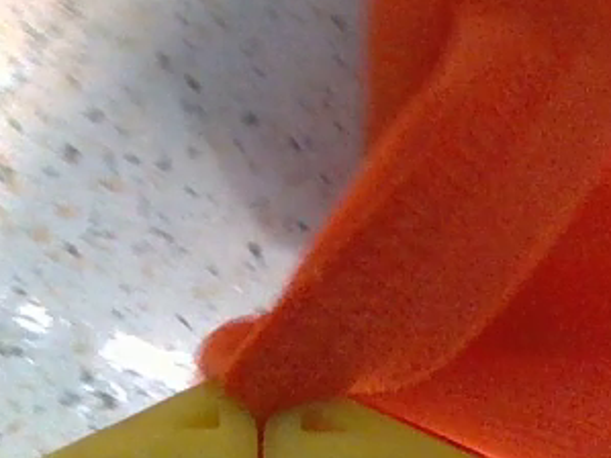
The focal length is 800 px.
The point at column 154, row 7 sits 14.6cm from the camera.
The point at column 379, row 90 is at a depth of 14.9cm.
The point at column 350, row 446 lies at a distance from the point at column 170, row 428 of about 1.7cm.
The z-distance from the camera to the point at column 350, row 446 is 7.7cm.
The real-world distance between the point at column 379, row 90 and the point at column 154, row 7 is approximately 4.5cm.
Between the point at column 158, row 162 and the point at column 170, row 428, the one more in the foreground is the point at column 170, row 428.
